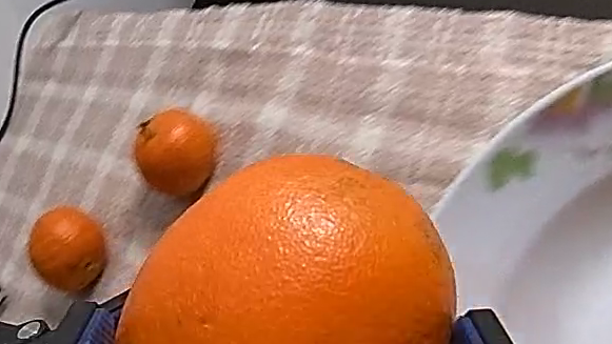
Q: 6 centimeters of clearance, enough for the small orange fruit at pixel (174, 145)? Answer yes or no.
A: yes
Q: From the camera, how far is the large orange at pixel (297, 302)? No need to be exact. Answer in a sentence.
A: Along the camera's viewing axis, the large orange at pixel (297, 302) is 11 centimeters out.
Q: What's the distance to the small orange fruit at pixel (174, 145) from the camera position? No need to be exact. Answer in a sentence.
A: The estimated depth of the small orange fruit at pixel (174, 145) from the camera is 27 centimeters.
